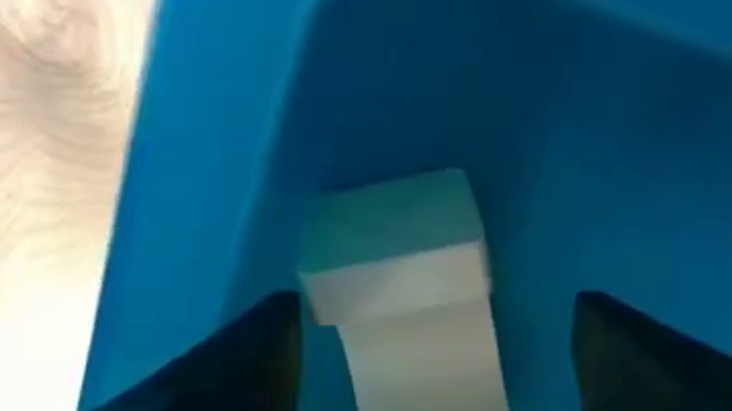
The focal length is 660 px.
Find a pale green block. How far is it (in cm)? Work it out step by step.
Position in the image: (401, 344)
Edge pixels: (345, 365), (495, 341)
Span in pixels = sqrt((495 - 345)^2 + (365 - 341)^2) = 152 px
Actual span ≈ 2.7 cm
Distance = focal length * actual span / span in pixels = 660 * 2.7 / 152 = 11.7 cm
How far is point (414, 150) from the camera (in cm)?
12.7
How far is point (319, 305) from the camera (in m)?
0.106
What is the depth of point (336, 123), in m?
0.125
